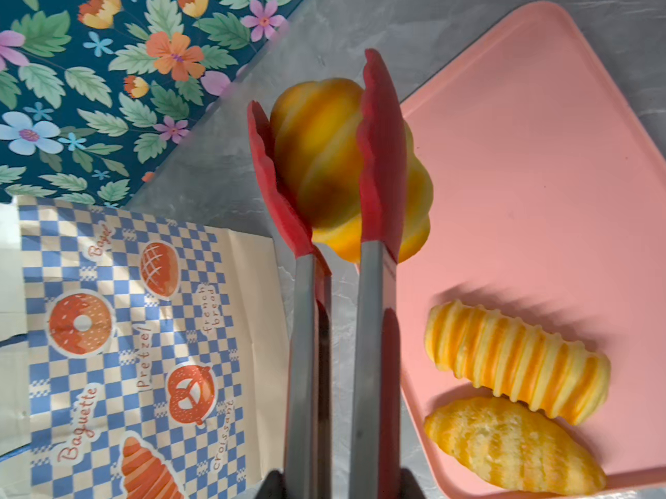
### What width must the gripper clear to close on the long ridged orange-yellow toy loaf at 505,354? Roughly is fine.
Approx. 2 inches

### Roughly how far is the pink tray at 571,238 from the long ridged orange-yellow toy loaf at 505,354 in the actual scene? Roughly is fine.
Approx. 4 inches

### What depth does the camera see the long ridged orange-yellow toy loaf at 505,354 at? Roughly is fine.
Approx. 11 inches

